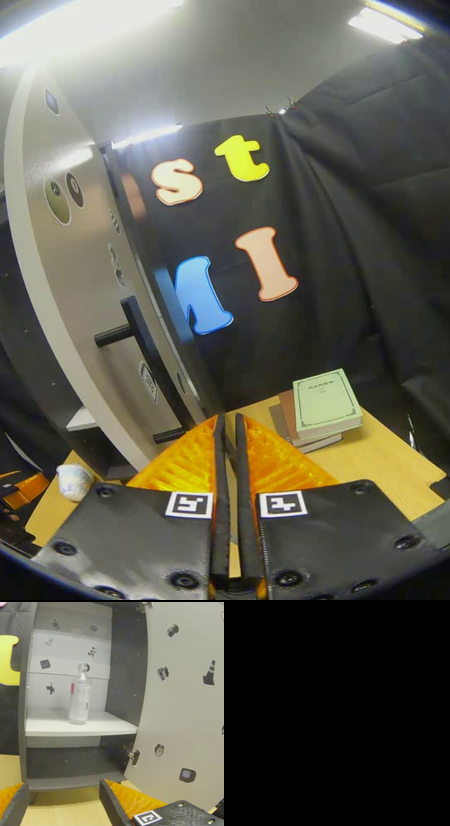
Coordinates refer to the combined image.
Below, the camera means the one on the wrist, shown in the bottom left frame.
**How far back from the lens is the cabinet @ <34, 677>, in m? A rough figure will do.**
0.58

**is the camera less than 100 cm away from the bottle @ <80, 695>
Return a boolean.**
True

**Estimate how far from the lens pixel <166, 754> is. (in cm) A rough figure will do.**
41

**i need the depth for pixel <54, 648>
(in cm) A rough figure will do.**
59

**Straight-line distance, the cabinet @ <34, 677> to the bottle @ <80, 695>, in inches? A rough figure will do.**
11

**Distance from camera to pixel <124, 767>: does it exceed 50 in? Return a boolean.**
False

